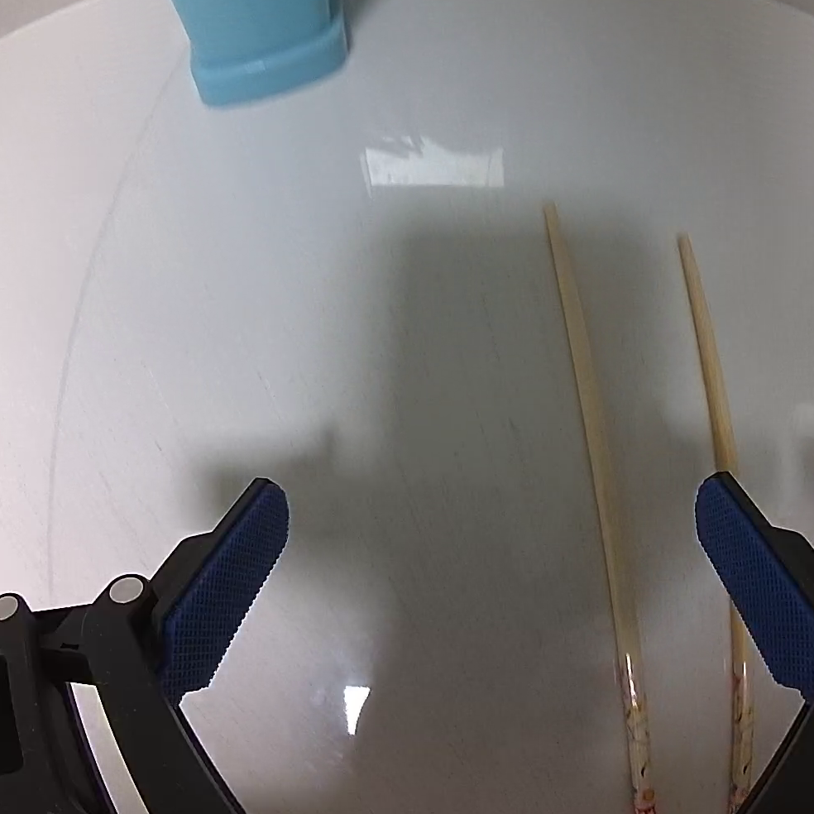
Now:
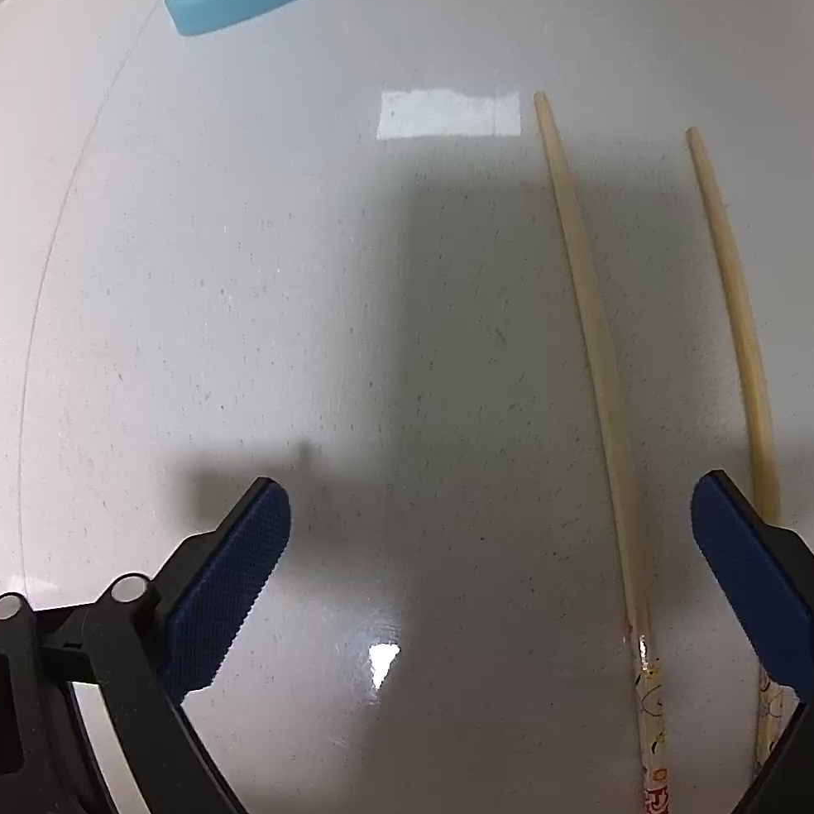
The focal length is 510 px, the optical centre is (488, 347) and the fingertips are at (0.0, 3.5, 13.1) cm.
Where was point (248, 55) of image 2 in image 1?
[271, 128]
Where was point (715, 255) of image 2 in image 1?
[689, 306]
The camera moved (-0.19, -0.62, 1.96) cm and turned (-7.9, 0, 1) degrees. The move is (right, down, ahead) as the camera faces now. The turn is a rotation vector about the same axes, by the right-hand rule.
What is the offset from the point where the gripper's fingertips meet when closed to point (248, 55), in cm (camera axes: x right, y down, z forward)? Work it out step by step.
Match in image 1: (271, 128)
Lens distortion: too large to triangulate
Depth: about 16.3 cm
Right of the camera: about -9.6 cm
Down from the camera: about -11.7 cm
Offset = (right, down, depth) - fingertips = (-9.6, -11.7, 16.3) - (0.0, 3.5, 13.1) = (-9.6, -15.2, 3.2) cm
Between the fingers? no
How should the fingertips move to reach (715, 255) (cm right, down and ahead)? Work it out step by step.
Match in image 1: (689, 306)
Lens distortion: too large to triangulate
Depth: about 14.8 cm
Right of the camera: about 7.2 cm
Down from the camera: about -2.9 cm
Offset = (right, down, depth) - fingertips = (7.2, -2.9, 14.8) - (0.0, 3.5, 13.1) = (7.2, -6.4, 1.7) cm
Between the fingers? no
